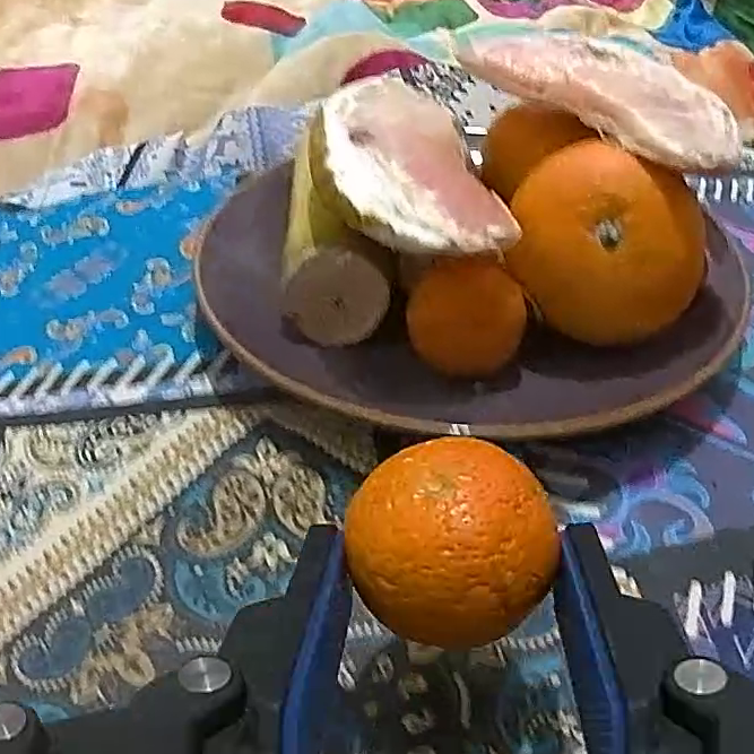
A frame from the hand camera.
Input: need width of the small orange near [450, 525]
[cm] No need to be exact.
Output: roughly 3 cm
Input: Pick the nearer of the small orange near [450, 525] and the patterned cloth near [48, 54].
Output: the small orange
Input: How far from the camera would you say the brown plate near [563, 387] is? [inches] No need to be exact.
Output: roughly 8 in
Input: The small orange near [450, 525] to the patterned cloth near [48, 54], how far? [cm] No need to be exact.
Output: roughly 58 cm
